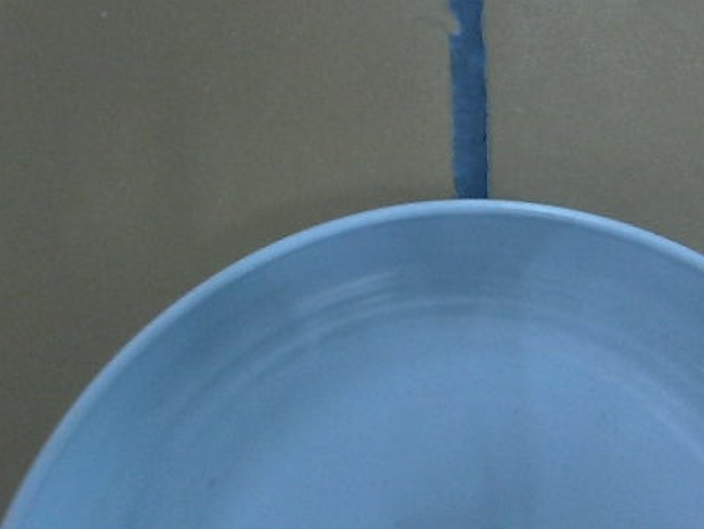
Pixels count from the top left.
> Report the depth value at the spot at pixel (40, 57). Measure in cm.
~19.8 cm
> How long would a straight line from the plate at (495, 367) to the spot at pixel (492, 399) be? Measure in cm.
~0.7 cm
